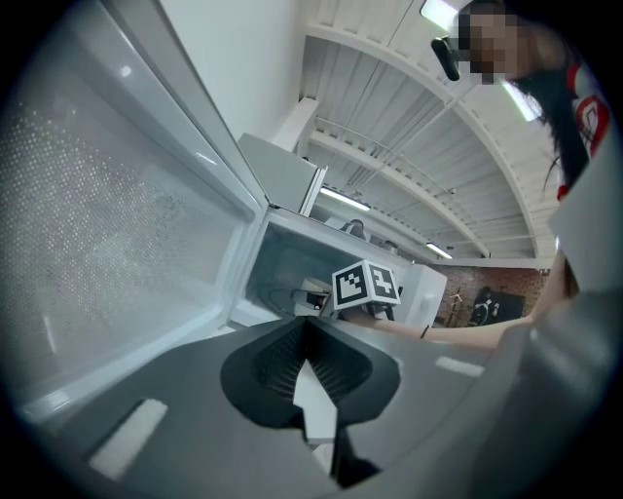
I need to know: is point (407,213) nearer the camera than point (298,323) is? Write 1 for yes and 0 for no.

0

If you measured straight from point (402,138) to point (395,273) with a ruler, what would you get, in m? Just the number.

2.190

Check which of point (402,138) and point (395,273) is farther from the camera.

point (402,138)

How far does point (353,248) lie from the point of view of this shot, in m? Just the number.

0.259

I need to know which is nearer the camera, point (203,268) or point (401,144).

point (203,268)

